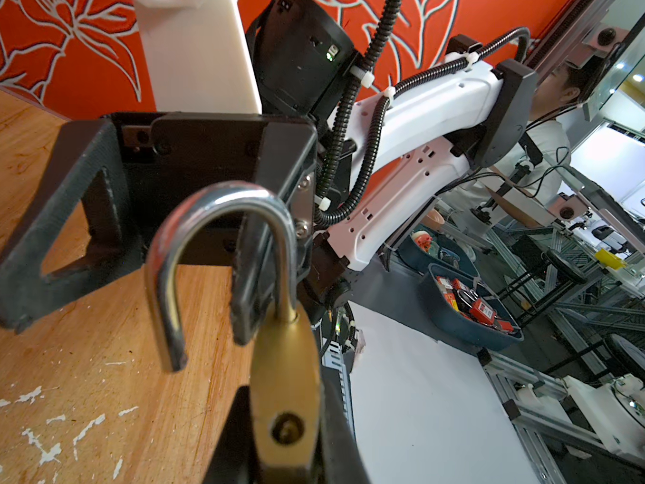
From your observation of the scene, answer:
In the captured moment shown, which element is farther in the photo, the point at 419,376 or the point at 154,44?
the point at 419,376

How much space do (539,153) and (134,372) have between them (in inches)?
32.30

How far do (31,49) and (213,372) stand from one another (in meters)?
0.685

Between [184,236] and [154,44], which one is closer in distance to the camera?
[184,236]

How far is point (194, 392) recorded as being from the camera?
37.2 cm

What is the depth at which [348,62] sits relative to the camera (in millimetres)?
203

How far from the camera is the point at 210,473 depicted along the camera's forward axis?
0.059 metres

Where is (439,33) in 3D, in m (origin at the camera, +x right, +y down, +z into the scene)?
(0.215, -0.364, 0.604)

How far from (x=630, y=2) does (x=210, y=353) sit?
87.1 cm

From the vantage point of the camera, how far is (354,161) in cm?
28.7

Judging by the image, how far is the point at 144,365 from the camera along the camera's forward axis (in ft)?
1.176

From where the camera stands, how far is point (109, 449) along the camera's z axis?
293 millimetres

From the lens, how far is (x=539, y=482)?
2.016 ft

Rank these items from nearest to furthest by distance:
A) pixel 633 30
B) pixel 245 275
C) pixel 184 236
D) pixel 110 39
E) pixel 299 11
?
pixel 184 236 < pixel 245 275 < pixel 299 11 < pixel 633 30 < pixel 110 39

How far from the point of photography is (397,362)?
61.7cm

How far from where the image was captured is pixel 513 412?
69.5 cm

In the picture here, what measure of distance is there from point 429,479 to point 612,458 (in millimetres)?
559

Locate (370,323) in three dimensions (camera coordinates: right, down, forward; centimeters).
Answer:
(8.9, 14.6, 65.2)

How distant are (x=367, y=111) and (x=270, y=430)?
281 mm

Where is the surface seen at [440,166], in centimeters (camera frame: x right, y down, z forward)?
(13.6, -8.5, 39.5)

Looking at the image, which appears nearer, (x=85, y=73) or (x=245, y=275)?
(x=245, y=275)

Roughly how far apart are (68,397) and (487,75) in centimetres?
51.2

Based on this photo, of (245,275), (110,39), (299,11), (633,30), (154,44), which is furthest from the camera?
(110,39)
